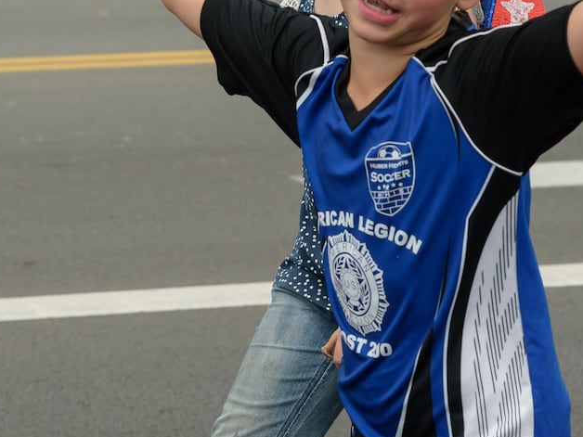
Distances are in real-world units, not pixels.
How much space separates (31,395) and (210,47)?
2361 mm

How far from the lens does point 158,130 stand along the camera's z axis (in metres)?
7.72

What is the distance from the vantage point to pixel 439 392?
2588 mm

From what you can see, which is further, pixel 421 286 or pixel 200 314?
pixel 200 314

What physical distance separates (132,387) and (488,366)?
2.63 metres

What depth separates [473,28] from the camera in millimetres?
2701

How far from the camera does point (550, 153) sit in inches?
289

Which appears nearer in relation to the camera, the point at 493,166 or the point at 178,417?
the point at 493,166

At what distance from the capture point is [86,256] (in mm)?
6186

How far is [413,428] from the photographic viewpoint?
2.62 m

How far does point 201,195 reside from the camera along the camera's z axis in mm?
6814

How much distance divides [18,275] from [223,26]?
3.33m

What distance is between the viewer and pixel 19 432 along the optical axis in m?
4.84

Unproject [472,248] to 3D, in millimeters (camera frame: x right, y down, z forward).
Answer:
(246, 41, 2540)

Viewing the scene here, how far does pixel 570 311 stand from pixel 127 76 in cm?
356

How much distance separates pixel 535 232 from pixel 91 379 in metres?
1.91

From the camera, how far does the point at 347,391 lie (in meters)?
2.71

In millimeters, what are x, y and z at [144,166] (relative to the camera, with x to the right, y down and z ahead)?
(-564, -200, 7194)

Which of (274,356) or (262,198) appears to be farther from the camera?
(262,198)

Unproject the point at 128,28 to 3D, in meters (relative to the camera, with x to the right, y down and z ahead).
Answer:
(-0.85, -0.99, 9.72)

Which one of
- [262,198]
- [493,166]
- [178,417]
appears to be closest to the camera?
[493,166]

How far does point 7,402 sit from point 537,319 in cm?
264

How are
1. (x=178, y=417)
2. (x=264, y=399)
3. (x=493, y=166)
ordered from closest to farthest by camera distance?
(x=493, y=166) → (x=264, y=399) → (x=178, y=417)
